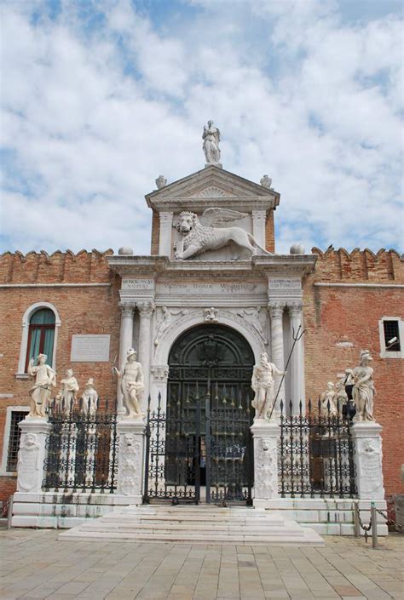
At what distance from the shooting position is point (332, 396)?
50.4ft

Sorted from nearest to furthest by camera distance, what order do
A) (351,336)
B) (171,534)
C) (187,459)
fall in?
(171,534)
(187,459)
(351,336)

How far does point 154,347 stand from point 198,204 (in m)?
4.84

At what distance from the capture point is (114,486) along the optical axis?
13.1m

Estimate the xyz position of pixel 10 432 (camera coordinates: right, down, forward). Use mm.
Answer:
(-5680, 3947, 17406)

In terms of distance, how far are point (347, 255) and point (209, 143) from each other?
598 centimetres

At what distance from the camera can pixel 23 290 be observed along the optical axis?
741 inches

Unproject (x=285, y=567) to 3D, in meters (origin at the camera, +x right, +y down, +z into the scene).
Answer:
(1.14, 3.64, 7.98)

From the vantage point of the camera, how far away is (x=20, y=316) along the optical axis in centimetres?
1853

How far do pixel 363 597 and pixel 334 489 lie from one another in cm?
656

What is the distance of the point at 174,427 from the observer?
53.8 feet

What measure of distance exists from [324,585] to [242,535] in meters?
3.38

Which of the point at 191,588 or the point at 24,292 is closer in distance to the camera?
the point at 191,588

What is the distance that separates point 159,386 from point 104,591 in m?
10.5

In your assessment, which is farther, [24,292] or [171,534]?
[24,292]

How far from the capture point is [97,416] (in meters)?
12.7

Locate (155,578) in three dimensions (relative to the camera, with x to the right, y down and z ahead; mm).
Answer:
(-567, 3400, 7152)

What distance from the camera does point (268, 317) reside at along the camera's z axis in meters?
17.5

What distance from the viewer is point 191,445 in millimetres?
15180

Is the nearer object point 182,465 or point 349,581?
point 349,581

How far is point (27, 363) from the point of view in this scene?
1816cm

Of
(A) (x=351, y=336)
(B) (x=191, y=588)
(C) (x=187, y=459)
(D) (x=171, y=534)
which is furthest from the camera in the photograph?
(A) (x=351, y=336)

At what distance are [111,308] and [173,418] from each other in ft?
21.4
